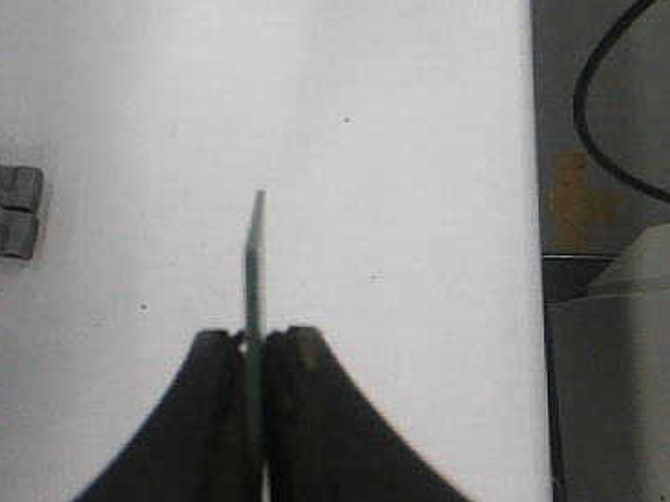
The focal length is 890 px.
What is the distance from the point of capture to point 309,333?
11.6 cm

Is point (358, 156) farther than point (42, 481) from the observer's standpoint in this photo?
Yes

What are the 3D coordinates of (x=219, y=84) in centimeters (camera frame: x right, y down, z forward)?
(-5.2, -7.5, 39.7)

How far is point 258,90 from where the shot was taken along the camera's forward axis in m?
0.397

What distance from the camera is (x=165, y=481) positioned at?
78 mm

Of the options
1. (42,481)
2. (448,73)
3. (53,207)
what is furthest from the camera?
(448,73)

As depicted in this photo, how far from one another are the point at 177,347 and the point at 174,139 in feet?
0.301

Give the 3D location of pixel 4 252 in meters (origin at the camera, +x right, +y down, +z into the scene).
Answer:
(-0.135, 0.001, 0.358)

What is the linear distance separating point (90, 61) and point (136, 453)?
13.43 inches

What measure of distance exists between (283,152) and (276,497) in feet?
0.983

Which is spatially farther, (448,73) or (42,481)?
(448,73)

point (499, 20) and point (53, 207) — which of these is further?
point (499, 20)

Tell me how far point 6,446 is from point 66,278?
0.229 feet

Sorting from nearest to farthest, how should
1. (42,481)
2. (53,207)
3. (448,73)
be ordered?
(42,481) < (53,207) < (448,73)

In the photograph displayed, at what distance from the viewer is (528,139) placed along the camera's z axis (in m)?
0.401

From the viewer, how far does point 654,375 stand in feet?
2.645

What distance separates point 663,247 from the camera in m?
0.957

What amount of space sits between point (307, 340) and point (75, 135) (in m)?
0.300

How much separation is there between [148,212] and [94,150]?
0.125 ft

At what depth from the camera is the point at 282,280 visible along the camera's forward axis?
0.375 metres

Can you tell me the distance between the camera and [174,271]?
37.3cm

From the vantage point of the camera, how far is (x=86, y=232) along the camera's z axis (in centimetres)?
37.4

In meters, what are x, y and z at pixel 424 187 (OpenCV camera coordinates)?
(0.038, -0.028, 0.390)
